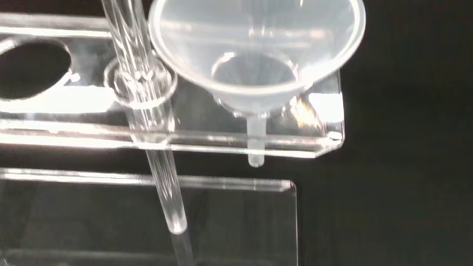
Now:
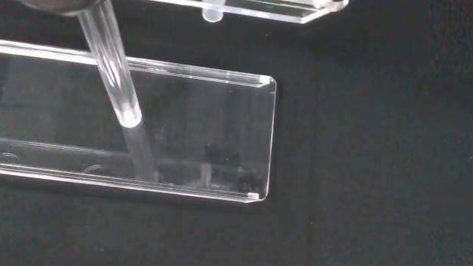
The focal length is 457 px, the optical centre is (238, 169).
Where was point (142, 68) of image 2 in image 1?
[183, 182]
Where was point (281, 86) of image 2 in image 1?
[300, 188]
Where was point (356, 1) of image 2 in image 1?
[353, 113]
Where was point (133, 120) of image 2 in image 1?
[181, 227]
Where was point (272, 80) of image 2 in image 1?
[292, 184]
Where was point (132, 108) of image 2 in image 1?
[180, 217]
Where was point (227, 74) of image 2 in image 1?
[254, 182]
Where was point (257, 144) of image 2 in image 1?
[284, 238]
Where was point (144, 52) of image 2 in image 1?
[184, 169]
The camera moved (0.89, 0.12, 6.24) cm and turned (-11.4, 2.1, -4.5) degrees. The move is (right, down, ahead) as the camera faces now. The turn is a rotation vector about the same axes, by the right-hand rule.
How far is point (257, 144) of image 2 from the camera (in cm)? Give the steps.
Match in image 1: (284, 238)
Lens distortion: small
Corrected for the turn = (284, 238) rotated by (11.4, -2.1, 4.5) degrees = (265, 149)
Shift in x = 265 - 257 = 8 px, too small to triangulate
Depth by eye ≈ 32.3 cm
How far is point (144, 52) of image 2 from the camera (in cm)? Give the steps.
Match in image 1: (184, 169)
Lens distortion: small
Corrected for the turn = (184, 169) rotated by (11.4, -2.1, 4.5) degrees = (169, 72)
Shift in x = 169 - 144 = 25 px
Pixels from centre = 169 - 238 = -69 px
Depth = (focal length × move right - pixels from centre × move ahead) / shift = (457 × 0.89 - (-69) × 6.24) / 25 = (406.73 - (-430.56)) / 25 = 837.29 / 25 = 33.5 cm
